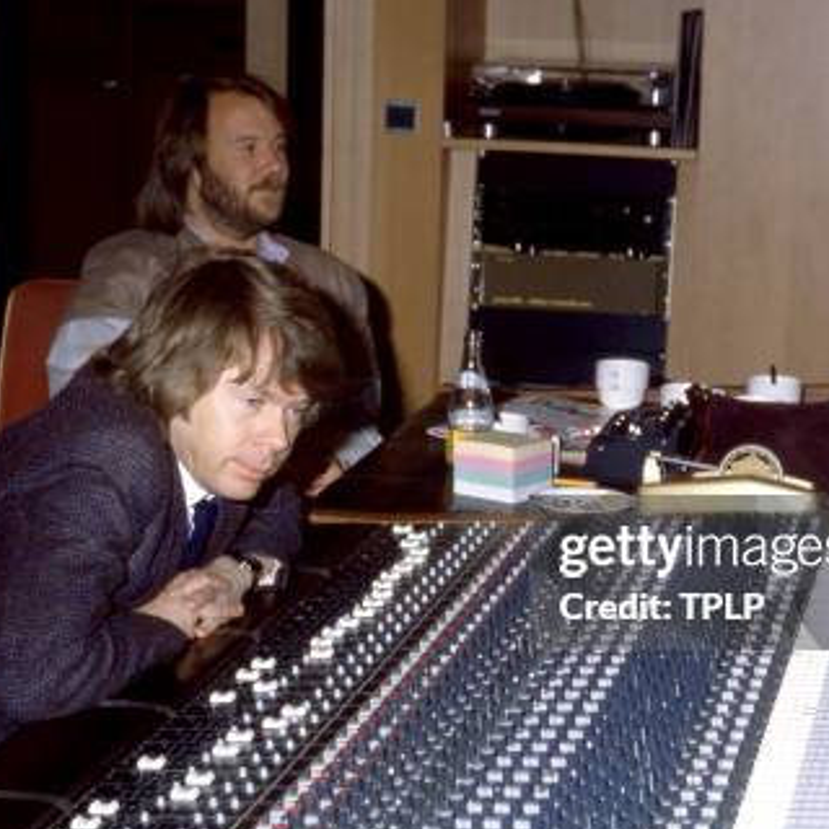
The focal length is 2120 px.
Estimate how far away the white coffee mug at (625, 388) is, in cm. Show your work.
Opposite edges: (619, 356), (619, 412)
Real size ≈ 8.3 cm
Size in the image = 412 − 356 = 56 px
Distance = focal length × real size / size in the image = 2120 × 8.3 / 56 = 314.2 cm
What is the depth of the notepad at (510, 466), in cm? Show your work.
Opposite edges: (451, 466), (557, 466)
Real size ≈ 12.8 cm
Size in the image = 557 − 451 = 106 px
Distance = focal length × real size / size in the image = 2120 × 12.8 / 106 = 256.0 cm
